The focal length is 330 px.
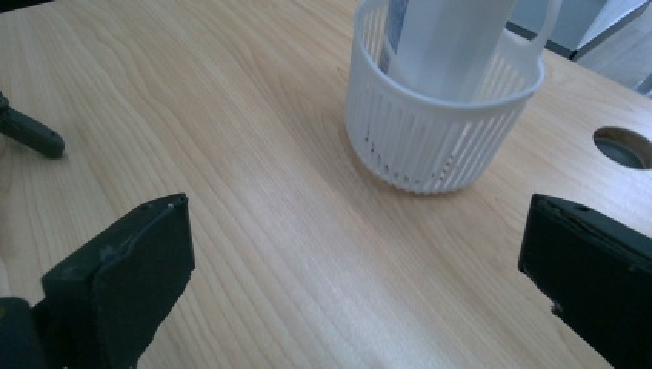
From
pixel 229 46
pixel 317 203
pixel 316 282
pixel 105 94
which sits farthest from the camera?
pixel 229 46

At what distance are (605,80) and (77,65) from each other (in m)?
0.533

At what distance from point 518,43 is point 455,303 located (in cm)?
15.6

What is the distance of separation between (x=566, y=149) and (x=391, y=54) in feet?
0.599

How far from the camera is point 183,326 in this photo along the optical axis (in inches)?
7.30

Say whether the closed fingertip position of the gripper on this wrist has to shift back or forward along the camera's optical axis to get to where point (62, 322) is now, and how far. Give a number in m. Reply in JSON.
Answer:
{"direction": "back", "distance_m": 0.058}

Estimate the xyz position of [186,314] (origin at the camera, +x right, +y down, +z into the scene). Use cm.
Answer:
(-7.9, 7.4, 19.0)

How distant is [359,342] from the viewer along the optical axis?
183mm

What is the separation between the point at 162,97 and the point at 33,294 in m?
0.184

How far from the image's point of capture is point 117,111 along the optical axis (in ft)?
0.969

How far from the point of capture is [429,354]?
0.180 meters

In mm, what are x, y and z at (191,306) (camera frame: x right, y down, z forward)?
(-77, 70, 193)

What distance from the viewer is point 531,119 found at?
29.6 cm

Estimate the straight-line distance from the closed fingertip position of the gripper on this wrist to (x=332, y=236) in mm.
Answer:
112

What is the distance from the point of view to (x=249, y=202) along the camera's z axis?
0.238m

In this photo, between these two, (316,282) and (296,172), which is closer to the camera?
(316,282)

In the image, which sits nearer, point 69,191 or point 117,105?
point 69,191

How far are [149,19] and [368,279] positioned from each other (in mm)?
393

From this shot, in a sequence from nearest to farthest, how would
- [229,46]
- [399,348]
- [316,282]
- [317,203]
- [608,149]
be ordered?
[399,348]
[316,282]
[317,203]
[608,149]
[229,46]

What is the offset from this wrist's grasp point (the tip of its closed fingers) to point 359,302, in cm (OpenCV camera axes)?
(1.1, 6.0, 8.4)

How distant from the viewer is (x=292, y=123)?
0.942 ft

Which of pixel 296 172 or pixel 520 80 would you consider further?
pixel 296 172

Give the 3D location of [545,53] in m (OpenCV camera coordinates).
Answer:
(0.241, -0.144, 0.361)

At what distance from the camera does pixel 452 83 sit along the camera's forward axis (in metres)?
0.184

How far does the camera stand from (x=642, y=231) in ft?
0.753

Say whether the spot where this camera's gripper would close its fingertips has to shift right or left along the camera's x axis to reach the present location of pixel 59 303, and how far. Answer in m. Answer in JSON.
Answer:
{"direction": "left", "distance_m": 0.052}

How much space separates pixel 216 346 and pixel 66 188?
0.559 ft
